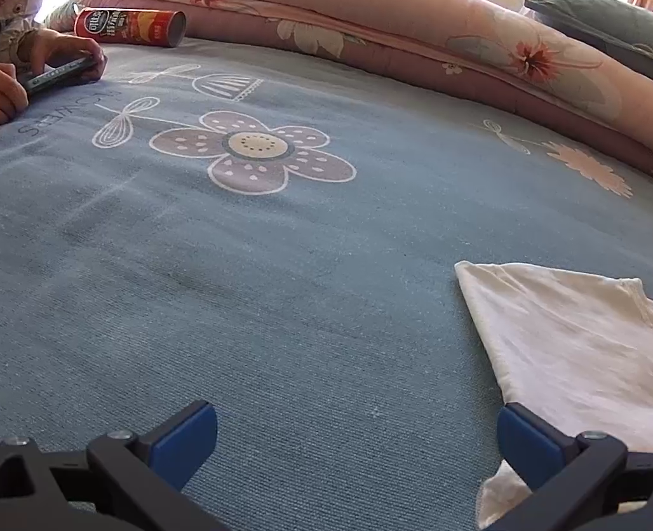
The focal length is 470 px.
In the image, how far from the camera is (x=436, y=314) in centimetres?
25.6

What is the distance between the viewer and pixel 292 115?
1.609ft

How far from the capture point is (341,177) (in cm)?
38.0

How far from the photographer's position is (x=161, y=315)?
0.221 m

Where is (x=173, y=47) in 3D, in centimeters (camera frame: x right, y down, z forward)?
(-26.8, -37.8, 72.6)

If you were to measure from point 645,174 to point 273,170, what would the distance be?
0.696 m

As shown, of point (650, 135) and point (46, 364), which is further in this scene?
point (650, 135)

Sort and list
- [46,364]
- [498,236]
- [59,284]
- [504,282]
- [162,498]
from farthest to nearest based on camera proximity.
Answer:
[498,236]
[504,282]
[59,284]
[46,364]
[162,498]

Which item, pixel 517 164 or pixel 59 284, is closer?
pixel 59 284

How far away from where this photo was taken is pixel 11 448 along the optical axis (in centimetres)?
7.9

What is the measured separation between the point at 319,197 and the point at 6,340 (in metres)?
0.234

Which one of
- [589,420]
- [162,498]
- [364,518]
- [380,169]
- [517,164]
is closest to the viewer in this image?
[162,498]

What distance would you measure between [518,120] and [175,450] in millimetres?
765

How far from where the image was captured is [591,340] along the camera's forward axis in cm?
26.0

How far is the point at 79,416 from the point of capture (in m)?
0.166

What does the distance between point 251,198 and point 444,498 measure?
0.775 feet

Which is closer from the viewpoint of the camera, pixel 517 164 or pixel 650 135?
pixel 517 164

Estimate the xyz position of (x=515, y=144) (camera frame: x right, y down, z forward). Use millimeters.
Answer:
(252, -167, 590)

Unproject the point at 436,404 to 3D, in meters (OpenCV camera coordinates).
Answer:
(0.049, 0.062, 0.202)

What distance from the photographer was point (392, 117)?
0.554 m

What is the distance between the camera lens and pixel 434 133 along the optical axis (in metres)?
0.539

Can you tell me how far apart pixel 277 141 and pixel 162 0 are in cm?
65.7

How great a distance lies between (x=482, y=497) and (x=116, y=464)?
0.465 feet
